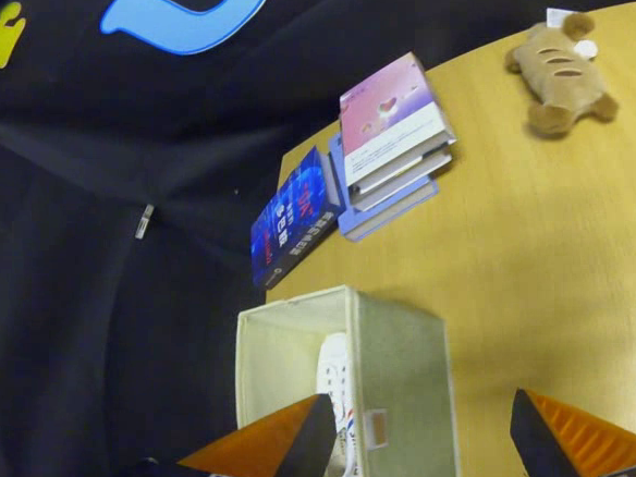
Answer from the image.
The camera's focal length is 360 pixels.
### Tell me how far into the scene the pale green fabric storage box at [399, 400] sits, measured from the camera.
28.5 centimeters from the camera.

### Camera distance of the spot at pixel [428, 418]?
Somewhere near 30.3 centimeters.

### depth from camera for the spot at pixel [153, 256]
Its depth is about 103.0 centimeters.

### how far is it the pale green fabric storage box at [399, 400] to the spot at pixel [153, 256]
They're about 95.4 centimeters apart.

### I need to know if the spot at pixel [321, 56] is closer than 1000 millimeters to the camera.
Yes

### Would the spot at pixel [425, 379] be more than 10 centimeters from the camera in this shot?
Yes

